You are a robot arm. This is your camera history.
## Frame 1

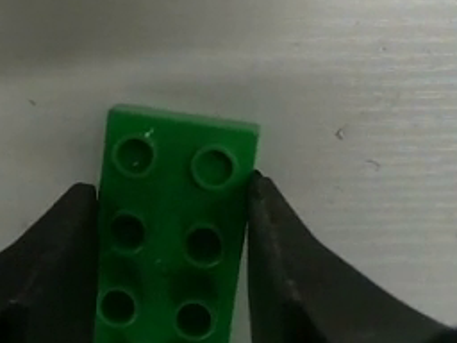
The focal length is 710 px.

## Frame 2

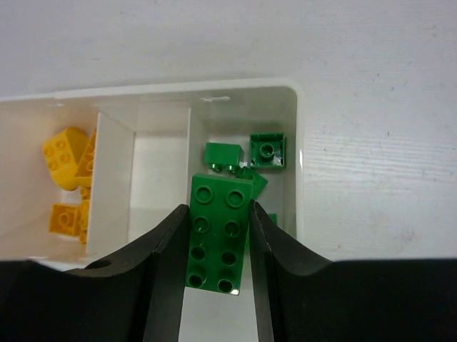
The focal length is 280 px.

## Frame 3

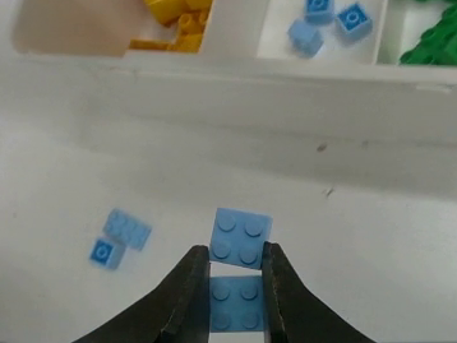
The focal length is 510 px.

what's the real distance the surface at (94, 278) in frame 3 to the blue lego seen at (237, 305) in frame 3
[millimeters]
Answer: 201
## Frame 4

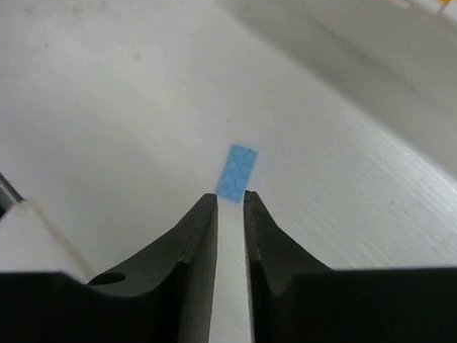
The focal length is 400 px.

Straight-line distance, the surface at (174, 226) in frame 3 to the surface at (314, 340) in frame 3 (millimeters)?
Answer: 236
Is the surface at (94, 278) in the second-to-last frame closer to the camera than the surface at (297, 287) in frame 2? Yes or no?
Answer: No.
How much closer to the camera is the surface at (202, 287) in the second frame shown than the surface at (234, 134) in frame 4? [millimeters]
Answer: 85
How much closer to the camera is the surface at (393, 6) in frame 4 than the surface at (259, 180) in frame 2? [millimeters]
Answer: 100
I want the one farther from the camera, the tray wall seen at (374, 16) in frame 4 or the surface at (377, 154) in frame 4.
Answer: surface at (377, 154) in frame 4
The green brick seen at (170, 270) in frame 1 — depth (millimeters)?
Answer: 147
